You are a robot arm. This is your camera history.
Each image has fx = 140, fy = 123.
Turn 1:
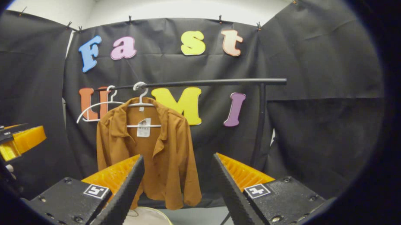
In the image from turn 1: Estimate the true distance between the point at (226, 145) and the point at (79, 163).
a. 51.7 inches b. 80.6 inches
a

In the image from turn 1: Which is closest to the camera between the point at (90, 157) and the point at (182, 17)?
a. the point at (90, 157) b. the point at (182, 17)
a

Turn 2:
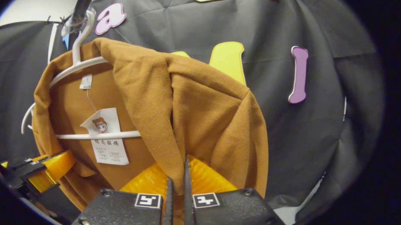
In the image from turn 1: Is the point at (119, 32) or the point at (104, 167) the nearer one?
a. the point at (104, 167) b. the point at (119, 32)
a

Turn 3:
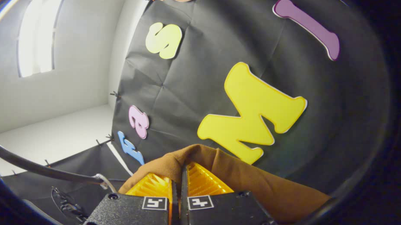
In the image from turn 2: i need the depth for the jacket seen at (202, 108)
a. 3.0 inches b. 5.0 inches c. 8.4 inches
b

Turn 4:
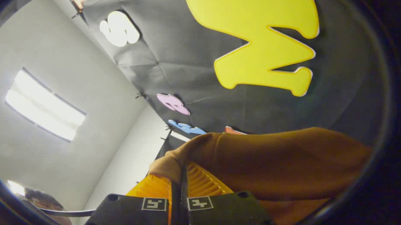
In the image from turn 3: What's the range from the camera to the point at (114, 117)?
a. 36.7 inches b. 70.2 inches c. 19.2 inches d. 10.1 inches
a

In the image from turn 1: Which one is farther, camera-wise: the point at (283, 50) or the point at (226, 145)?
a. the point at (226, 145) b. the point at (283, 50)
a

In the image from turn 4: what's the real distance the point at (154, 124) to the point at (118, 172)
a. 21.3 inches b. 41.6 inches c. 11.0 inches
b

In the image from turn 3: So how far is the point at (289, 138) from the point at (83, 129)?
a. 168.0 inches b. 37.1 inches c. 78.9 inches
c

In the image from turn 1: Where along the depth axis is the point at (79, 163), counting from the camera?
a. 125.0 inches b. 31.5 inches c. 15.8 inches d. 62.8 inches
b

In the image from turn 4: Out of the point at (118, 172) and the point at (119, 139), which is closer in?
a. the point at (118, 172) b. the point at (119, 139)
a

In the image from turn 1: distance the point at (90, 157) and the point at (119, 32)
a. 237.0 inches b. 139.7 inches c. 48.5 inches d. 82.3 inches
c

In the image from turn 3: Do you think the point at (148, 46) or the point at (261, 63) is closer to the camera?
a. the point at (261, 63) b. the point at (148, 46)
a

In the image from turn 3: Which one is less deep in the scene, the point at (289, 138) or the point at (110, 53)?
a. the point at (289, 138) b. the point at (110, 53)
a

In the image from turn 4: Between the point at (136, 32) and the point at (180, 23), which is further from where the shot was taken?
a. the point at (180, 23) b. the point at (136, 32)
b

